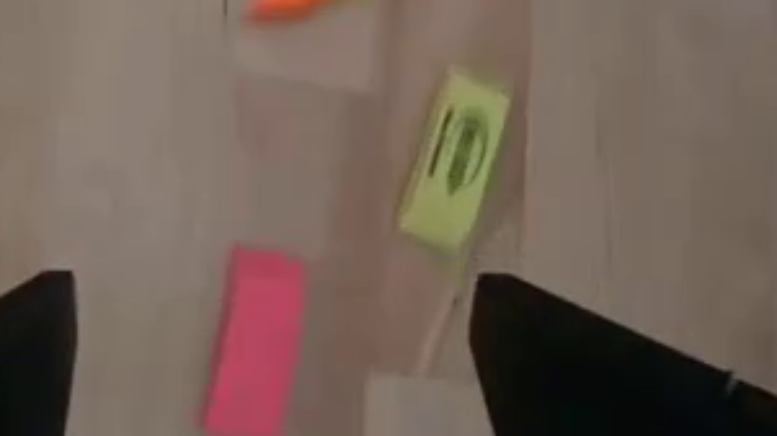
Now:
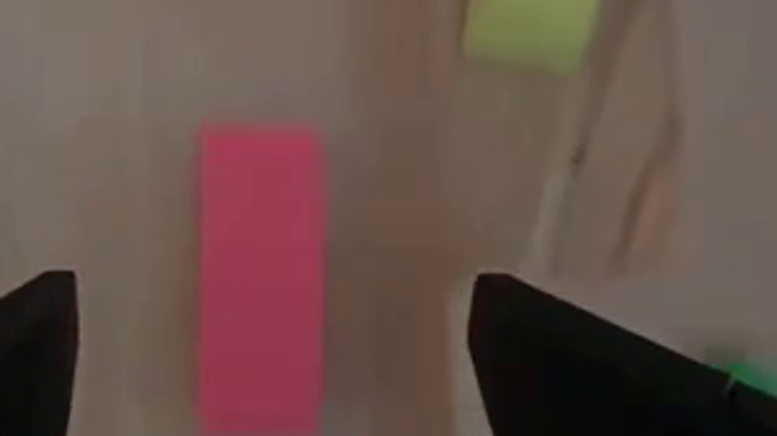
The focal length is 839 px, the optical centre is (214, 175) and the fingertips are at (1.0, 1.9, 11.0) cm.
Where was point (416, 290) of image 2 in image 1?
[348, 369]
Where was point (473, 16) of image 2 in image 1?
[406, 208]
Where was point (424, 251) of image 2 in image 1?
[355, 347]
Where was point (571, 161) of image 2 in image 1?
[452, 303]
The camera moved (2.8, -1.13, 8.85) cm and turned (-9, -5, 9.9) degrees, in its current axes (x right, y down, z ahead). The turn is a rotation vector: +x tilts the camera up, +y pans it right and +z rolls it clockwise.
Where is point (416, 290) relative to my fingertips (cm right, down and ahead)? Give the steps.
In image 1: (348, 369)
Lens distortion: small
With the camera's turn undone = (348, 369) rotated by (9, 5, -9.9) degrees = (441, 205)
Shift in y = 205 − 290 = -85 px
Pixels from centre = 205 − 175 = 30 px
Depth = (focal length × move down − pixels from centre × move ahead) / shift = (839 × (-1.13) − 30 × 8.85) / (-85) = (-948.07 − 265.5) / (-85) = -1213.57 / (-85) = 14.3 cm
Right of the camera = (x − centre x) × depth / focal length = (416 − 214) × 14.3 / 839 = 3.4 cm
Down from the camera = (y − centre y) × depth / focal length = (290 − 175) × 14.3 / 839 = 2.0 cm
From the fingertips = (right, down, depth) − fingertips = (3.4, 2.0, 14.3) − (1.0, 1.9, 11.0) = (2.4, 0.1, 3.3) cm
Between the fingers? no
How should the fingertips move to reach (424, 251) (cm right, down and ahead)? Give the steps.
In image 1: (355, 347)
Lens distortion: small
With the camera's turn undone = (355, 347) rotated by (9, 5, -9.9) degrees = (445, 182)
Shift in y = 182 − 251 = -69 px
Pixels from centre = 182 − 175 = 7 px
Depth = (focal length × move down − pixels from centre × move ahead) / shift = (839 × (-1.13) − 7 × 8.85) / (-69) = (-948.07 − 61.95) / (-69) = -1010.02 / (-69) = 14.6 cm
Right of the camera = (x − centre x) × depth / focal length = (424 − 214) × 14.6 / 839 = 3.7 cm
Down from the camera = (y − centre y) × depth / focal length = (251 − 175) × 14.6 / 839 = 1.3 cm
From the fingertips = (right, down, depth) − fingertips = (3.7, 1.3, 14.6) − (1.0, 1.9, 11.0) = (2.7, -0.6, 3.6) cm
Between the fingers? no
